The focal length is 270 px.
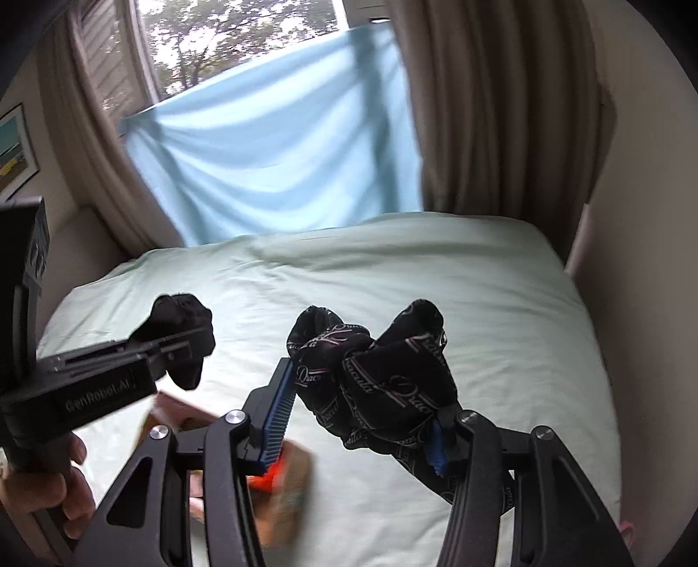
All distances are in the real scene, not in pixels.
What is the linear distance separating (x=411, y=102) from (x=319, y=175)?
44.4cm

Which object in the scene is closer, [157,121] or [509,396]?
[509,396]

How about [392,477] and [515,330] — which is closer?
[392,477]

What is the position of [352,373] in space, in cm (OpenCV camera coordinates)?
(0.1, 2.7, 9.2)

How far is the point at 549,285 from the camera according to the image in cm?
47.0

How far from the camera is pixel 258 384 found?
481 mm

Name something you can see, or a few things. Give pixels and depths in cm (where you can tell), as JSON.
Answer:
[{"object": "window", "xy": [235, 39]}, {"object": "light blue sheet", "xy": [279, 165], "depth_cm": 84.6}]

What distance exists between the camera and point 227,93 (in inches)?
25.36

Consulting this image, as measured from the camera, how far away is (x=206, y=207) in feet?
3.29

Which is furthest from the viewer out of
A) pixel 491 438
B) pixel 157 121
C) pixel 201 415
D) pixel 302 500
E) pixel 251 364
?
pixel 157 121

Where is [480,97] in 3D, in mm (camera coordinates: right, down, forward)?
(302, -456, 434)

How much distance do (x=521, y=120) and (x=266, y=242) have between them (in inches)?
31.08

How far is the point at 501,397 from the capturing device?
0.37m

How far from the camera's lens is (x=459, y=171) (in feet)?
1.88

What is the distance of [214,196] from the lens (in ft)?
3.14

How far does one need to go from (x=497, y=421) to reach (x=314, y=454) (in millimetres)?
297

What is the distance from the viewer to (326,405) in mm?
102

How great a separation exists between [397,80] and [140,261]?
3.962 feet
